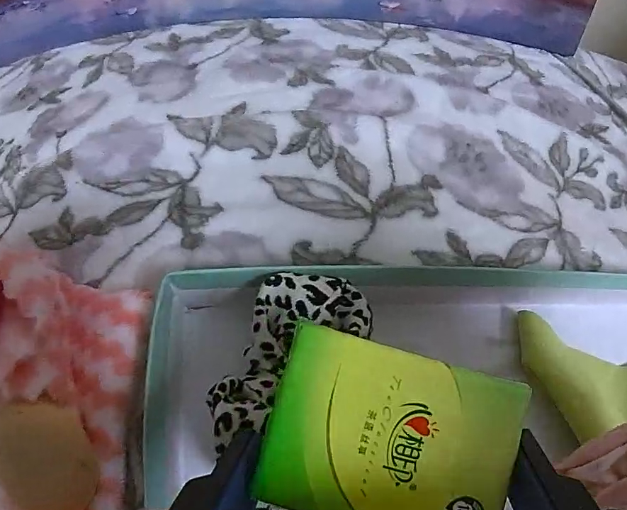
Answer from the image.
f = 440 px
Query: Tell me the distance from the viewpoint to the counter near x=354, y=157. (Unit: m) Reply in plain English.
Result: It's about 0.247 m away.
Query: So how far away from us is the pink-and-white fuzzy cloth near x=64, y=334 in this picture? (Unit: m) Reply in plain English.
Result: The depth is 0.164 m.
Query: Which one is more in the foreground, the lime-green cloth near x=588, y=377 or pixel x=487, y=128? Reply in plain English.
Result: the lime-green cloth near x=588, y=377
Query: Is the tan round puff near x=42, y=462 nearer the camera than pixel x=221, y=84 is? Write 1 for yes and 0 for no.
Result: 1
Query: Tell me if pixel x=331, y=352 is farther away than the leopard-print scrunchie near x=304, y=306. Write 1 for yes and 0 for no.
Result: 0
Query: what is distance of pixel x=94, y=293 to the camera
(Unit: m) Reply in plain English.
Result: Estimated at 0.183 m.
